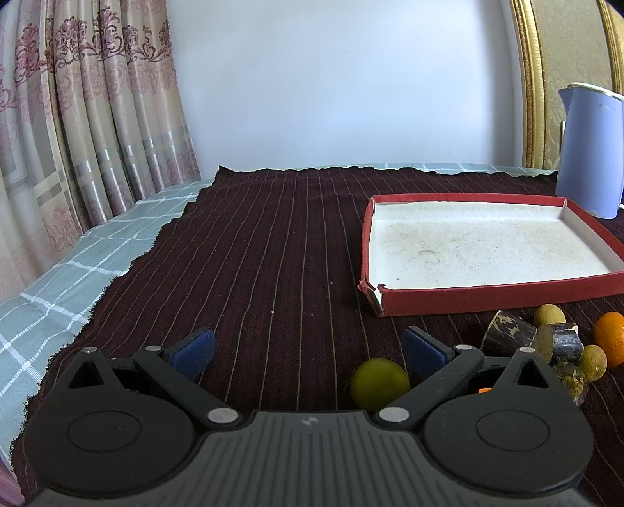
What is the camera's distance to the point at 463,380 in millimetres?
72

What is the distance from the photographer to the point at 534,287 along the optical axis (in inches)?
7.34

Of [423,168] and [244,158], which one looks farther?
[244,158]

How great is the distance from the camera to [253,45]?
81.4 cm

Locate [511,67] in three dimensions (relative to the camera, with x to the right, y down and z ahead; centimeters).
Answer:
(60.9, -58.1, 57.5)

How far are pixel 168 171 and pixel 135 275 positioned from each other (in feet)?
2.889

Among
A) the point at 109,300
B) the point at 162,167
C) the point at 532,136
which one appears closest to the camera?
the point at 109,300

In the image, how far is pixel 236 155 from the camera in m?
1.074

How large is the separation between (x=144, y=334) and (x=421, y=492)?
0.280 metres

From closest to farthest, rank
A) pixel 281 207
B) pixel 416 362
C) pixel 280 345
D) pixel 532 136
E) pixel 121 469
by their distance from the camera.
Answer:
1. pixel 121 469
2. pixel 416 362
3. pixel 280 345
4. pixel 281 207
5. pixel 532 136

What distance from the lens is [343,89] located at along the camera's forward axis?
2.700ft

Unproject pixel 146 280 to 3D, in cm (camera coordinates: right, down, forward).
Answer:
(-21.1, 2.7, 33.6)

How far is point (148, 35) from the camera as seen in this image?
79.9 centimetres

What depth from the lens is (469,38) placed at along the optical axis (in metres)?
0.587

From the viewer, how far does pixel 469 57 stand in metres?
0.623

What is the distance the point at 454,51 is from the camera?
0.632m

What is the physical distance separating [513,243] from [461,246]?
0.074 meters

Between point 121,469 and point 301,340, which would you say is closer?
point 121,469

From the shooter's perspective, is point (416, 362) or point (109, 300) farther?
point (109, 300)

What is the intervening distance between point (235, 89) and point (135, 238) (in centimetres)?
73.9

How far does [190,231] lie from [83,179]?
0.556 meters

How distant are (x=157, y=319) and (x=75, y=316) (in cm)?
15.4

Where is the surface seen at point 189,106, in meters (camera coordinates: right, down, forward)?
(-0.497, -0.633, 1.014)
